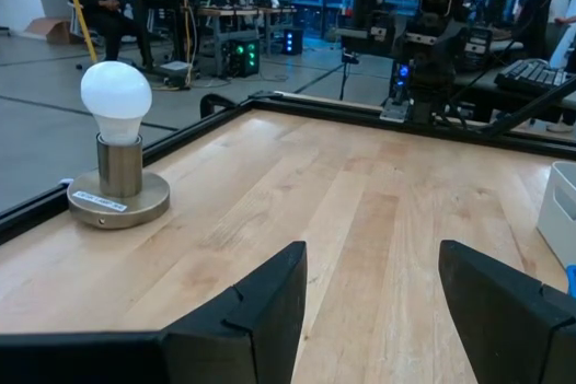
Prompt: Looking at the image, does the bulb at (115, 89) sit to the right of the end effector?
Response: No.

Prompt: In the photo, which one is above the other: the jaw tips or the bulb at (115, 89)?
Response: The bulb at (115, 89).

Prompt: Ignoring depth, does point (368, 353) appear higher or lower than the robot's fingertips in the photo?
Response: Lower.

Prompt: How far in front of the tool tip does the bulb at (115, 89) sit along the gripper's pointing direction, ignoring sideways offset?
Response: 23.7 centimetres.

